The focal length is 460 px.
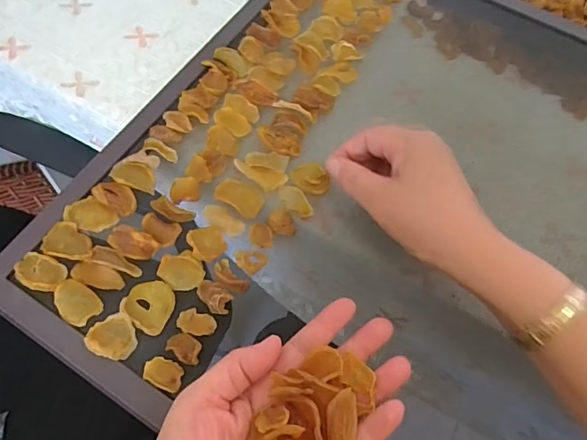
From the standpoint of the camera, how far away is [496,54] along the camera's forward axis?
473 millimetres

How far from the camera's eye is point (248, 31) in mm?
428

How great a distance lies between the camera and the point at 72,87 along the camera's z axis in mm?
427

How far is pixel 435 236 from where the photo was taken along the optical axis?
0.28 m

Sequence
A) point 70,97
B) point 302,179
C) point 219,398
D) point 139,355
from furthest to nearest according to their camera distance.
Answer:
point 70,97, point 302,179, point 139,355, point 219,398

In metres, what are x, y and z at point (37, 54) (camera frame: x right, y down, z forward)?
(-0.245, -0.159, 0.449)

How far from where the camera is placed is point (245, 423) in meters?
0.26

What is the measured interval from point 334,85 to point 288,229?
14.5 centimetres

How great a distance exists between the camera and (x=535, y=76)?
458 millimetres

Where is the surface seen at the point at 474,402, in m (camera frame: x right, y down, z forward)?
(0.182, 0.184, 0.463)

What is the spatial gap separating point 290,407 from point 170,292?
0.400 ft

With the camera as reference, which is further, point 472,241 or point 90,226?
point 90,226

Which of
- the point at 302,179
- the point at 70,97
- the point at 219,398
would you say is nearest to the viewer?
the point at 219,398

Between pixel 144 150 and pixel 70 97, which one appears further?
pixel 70 97

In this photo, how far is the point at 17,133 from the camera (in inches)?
23.93

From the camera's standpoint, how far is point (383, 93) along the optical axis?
17.52 inches

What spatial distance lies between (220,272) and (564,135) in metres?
0.34

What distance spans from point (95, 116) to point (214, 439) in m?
0.31

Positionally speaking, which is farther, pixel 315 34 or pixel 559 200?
pixel 315 34

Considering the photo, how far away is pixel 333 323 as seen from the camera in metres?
0.28

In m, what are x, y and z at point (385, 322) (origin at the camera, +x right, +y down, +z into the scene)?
(0.055, 0.062, 0.278)

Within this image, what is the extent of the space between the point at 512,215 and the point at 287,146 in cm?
19.3

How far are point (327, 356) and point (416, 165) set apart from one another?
0.417ft
